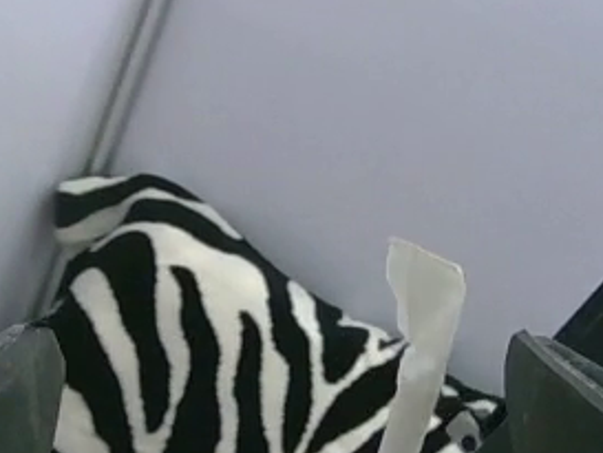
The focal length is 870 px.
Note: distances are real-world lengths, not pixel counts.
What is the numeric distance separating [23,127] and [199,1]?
0.715 feet

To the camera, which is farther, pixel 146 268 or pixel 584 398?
pixel 146 268

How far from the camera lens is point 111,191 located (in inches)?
35.56

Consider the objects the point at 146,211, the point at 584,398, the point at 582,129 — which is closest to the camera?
the point at 584,398

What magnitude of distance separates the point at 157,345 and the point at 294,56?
0.31 metres

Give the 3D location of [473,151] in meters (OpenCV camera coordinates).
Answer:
(0.162, -0.071, 0.821)

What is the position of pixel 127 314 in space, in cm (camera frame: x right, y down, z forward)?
(-16.5, 8.4, 82.1)

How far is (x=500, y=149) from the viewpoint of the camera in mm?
812

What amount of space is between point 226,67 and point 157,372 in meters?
0.31

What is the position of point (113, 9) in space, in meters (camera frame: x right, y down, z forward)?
(-0.184, -0.211, 0.850)

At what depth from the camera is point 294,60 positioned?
0.86 m

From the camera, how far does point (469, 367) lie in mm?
862

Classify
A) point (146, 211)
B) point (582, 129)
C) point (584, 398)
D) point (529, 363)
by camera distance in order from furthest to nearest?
point (146, 211), point (582, 129), point (529, 363), point (584, 398)

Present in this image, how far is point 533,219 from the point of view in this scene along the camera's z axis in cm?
81.5

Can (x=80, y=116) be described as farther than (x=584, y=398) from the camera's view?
Yes

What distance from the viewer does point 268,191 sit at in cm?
89.5

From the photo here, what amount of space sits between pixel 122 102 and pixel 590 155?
47.4cm

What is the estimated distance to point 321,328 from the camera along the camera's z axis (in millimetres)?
818

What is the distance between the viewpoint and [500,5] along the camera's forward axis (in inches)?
31.01

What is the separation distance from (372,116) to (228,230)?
185 millimetres

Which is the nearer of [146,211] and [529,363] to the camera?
[529,363]

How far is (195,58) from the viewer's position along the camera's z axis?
89.3 centimetres

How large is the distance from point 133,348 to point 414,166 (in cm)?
31.8
